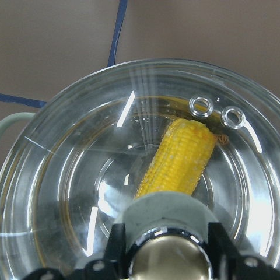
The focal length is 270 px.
Question: Can you tell me which is farther away, the spot at pixel column 45, row 45 or the corn at column 182, row 157?
Answer: the spot at pixel column 45, row 45

Question: Estimate the camera's range to the spot at pixel column 152, row 190. Use m.
Answer: about 0.255 m

Question: Is the separation between the lid at column 69, row 192 and the camera under 0.2 m? Reply YES or NO.
Answer: NO

Question: I want to know how far the corn at column 182, row 157 is from the lid at column 69, row 192. Use m.
Answer: about 0.113 m

Question: Straight-line distance, the spot at pixel column 77, row 188 to the spot at pixel column 244, row 119 (m)?
Answer: about 0.170 m

Question: is the spot at pixel column 77, row 188 behind the spot at pixel column 161, row 80 depth-wise
Reply YES or NO.
Answer: YES

Question: depth of the spot at pixel column 147, row 141 relative to the spot at pixel column 244, row 119, how much more
Use m.
Answer: about 0.069 m

Question: depth of the spot at pixel column 153, row 189
Use m.
Answer: about 0.254 m

